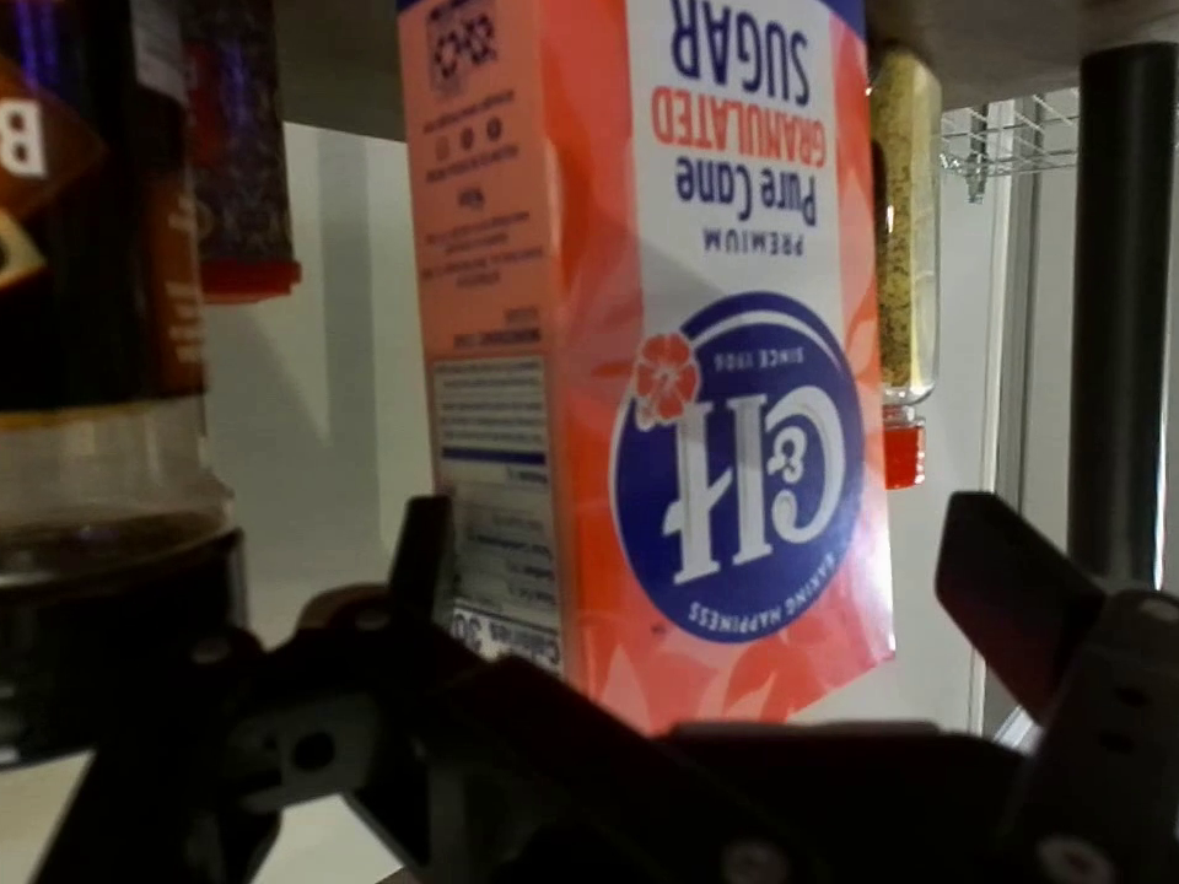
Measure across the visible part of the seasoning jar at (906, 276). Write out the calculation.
True size ≈ 14.5 cm
Endpoints: (906, 49), (906, 488)
Size in the image = 488 - 49 = 439 px
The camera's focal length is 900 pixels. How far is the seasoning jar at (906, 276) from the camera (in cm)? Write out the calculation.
Distance = focal length × true size / size in the image = 900 × 14.5 / 439 = 29.7 cm
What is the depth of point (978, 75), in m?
0.330
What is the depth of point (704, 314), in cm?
15.3
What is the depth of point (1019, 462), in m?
2.228
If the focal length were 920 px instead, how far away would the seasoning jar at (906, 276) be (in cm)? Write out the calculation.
Distance = focal length × true size / size in the image = 920 × 14.5 / 439 = 30.4 cm
